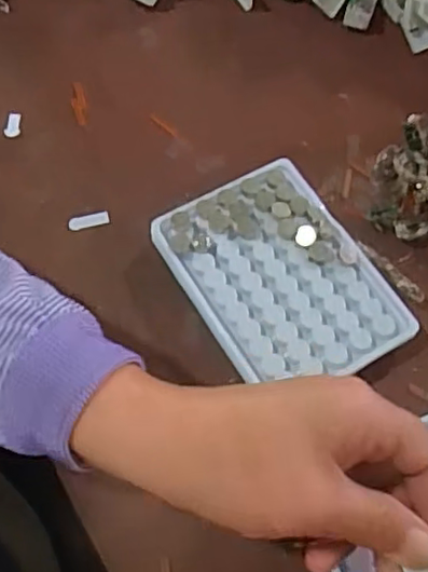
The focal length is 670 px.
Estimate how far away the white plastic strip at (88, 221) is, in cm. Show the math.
Edge pixels: (67, 225), (109, 216)
Real size ≈ 2.6 cm
Size in the image = √((109 − 67)² + (225 − 216)²) = 43 px
Distance from the camera = focal length × real size / size in the image = 670 × 2.6 / 43 = 40.5 cm
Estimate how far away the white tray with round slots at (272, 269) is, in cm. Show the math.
Edge pixels: (227, 182), (353, 373)
Real size ≈ 12.8 cm
Size in the image = √((353 − 227)² + (373 − 182)²) = 229 px
Distance from the camera = focal length × real size / size in the image = 670 × 12.8 / 229 = 37.4 cm
